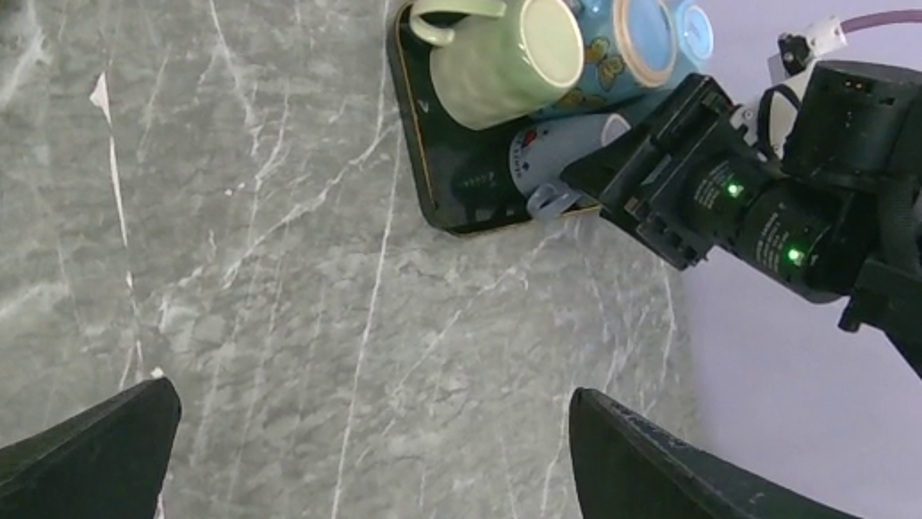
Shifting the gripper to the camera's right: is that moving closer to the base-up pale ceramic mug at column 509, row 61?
Yes.
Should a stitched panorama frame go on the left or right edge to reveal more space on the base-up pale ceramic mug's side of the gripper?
Right.
